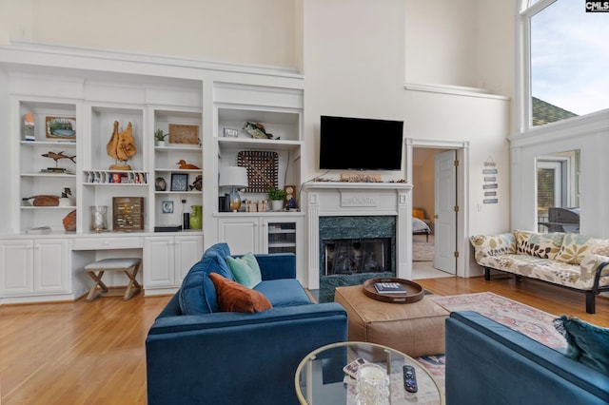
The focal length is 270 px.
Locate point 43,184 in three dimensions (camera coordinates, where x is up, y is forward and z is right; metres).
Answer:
(0.24, 3.67, -3.54)

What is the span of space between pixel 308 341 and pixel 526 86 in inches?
218

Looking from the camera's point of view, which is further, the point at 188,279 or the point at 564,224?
the point at 564,224

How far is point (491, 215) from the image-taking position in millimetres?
4676

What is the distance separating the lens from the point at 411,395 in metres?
1.22

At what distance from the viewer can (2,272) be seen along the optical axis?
125 inches

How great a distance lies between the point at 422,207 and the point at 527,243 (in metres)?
5.39

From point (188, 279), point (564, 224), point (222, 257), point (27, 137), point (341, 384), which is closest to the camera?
point (341, 384)

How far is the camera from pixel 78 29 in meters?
3.89

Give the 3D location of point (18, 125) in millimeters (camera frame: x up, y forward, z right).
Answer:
(960, 3395, -3585)

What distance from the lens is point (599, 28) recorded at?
12.0 ft

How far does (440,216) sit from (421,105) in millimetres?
2089

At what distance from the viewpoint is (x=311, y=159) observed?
13.2 feet

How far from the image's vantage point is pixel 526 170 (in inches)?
177

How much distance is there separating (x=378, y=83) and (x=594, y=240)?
3601mm

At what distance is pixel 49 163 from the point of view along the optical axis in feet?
12.0

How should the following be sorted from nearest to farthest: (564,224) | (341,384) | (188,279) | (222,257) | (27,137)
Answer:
1. (341,384)
2. (188,279)
3. (222,257)
4. (27,137)
5. (564,224)

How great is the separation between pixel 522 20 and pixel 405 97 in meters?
2.44

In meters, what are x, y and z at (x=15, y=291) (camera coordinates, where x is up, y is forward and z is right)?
(-1.06, 3.21, -3.43)

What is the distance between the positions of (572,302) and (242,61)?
5654 mm

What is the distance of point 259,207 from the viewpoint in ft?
12.8

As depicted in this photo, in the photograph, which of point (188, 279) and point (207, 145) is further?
point (207, 145)
